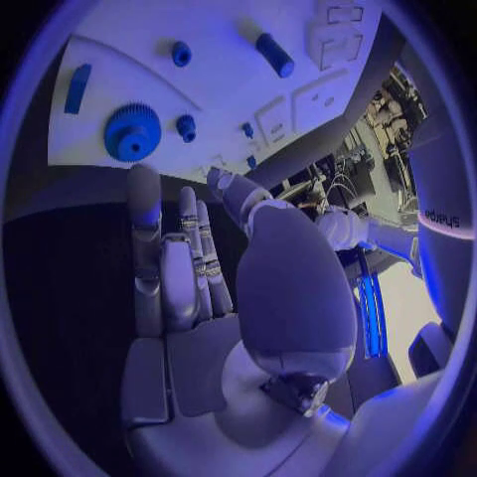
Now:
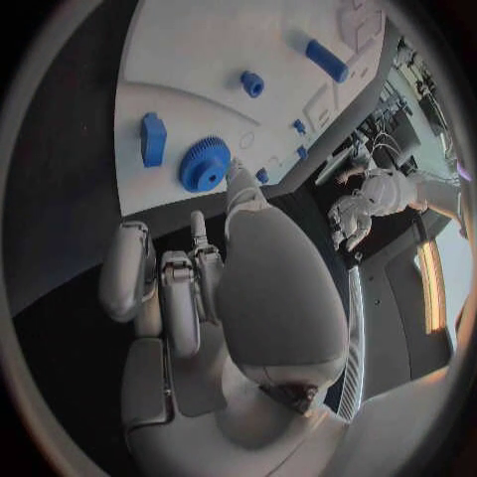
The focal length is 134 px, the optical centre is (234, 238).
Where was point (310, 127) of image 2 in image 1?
[262, 138]
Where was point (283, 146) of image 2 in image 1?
[229, 147]
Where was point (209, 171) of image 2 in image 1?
[131, 138]
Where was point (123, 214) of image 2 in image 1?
[50, 163]
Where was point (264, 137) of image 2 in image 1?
[206, 127]
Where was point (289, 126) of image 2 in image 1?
[237, 128]
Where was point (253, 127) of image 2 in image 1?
[193, 111]
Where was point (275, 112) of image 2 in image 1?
[218, 101]
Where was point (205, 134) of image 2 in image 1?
[135, 99]
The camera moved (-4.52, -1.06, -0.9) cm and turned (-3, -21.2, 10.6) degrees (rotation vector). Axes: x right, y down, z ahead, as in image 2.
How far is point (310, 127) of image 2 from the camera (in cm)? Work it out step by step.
Same point in image 1: (262, 138)
Lens distortion: too large to triangulate
Depth by eye ≈ 20.5 cm
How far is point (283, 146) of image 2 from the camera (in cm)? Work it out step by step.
Same point in image 1: (229, 147)
Lens distortion: too large to triangulate
Depth by eye ≈ 21.5 cm
